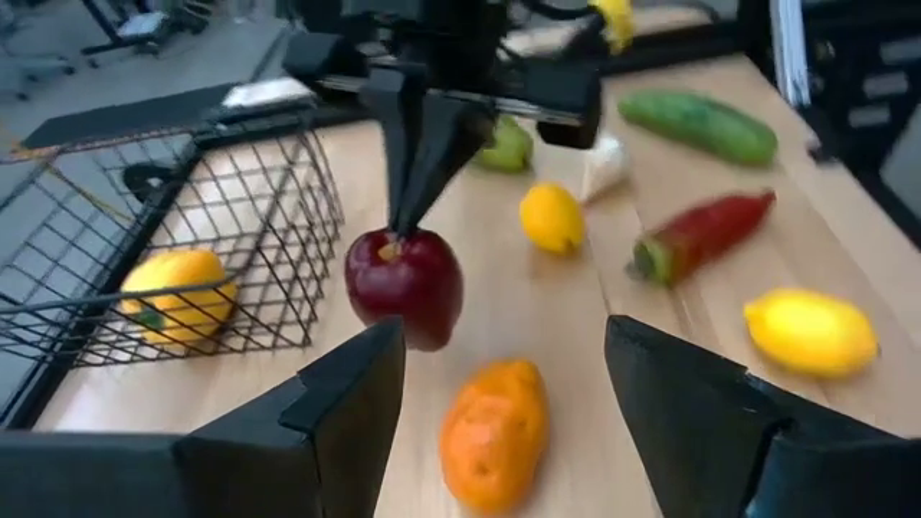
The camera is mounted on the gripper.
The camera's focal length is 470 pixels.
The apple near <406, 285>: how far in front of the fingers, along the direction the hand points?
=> Along the gripper's pointing direction, the apple near <406, 285> lies ahead of the fingertips by 0.143 m.
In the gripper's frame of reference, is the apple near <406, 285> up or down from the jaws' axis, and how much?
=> The up/down move of the end effector in its own frame that lines it up with the apple near <406, 285> is 0.045 m down.
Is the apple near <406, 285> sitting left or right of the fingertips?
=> To grasp the apple near <406, 285>, the jaws have to slide left.
